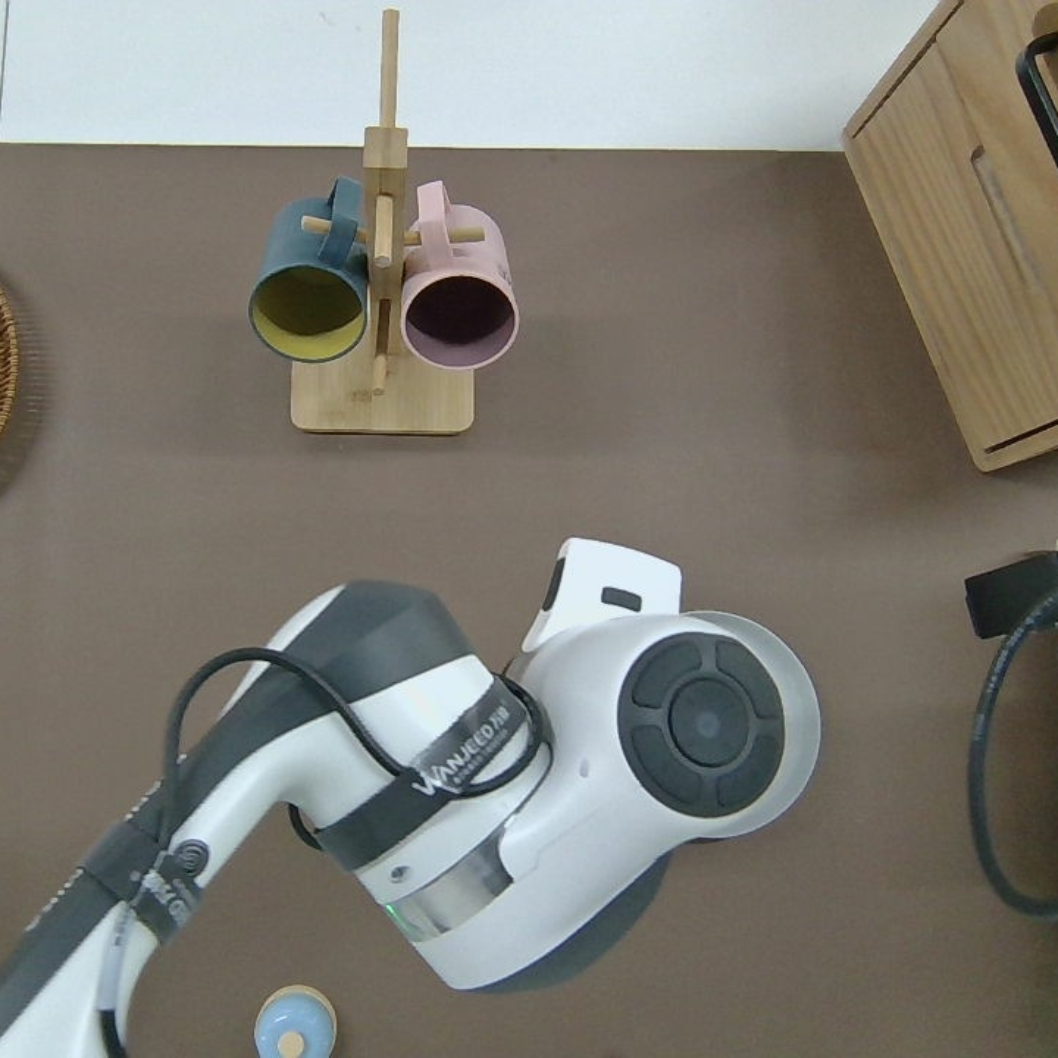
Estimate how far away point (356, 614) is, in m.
0.399
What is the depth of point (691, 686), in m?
0.373
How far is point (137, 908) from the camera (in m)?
0.354
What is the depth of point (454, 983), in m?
0.405
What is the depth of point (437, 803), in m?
0.386
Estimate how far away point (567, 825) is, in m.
0.376
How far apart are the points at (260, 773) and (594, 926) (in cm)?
14.2
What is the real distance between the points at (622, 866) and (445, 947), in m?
0.076
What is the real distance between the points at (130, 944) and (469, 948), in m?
0.126
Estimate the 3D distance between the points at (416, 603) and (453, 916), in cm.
12.1
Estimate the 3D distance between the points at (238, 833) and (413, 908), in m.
0.075
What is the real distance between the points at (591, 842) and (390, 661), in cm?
10.0
